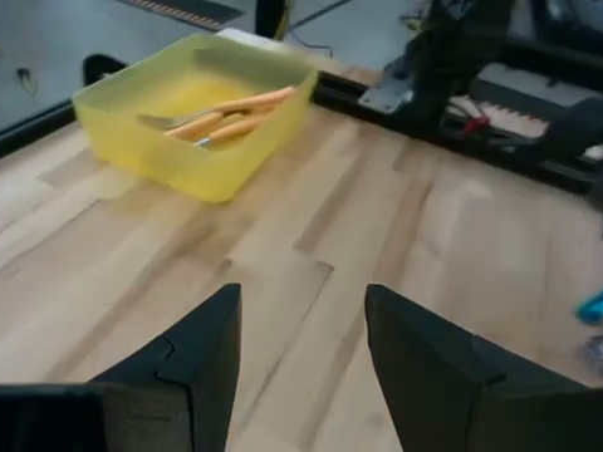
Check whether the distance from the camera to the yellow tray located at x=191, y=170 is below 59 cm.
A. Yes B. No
A
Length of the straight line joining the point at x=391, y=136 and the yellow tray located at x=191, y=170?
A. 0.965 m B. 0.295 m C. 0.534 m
B
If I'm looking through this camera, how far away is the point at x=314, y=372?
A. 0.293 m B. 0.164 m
A
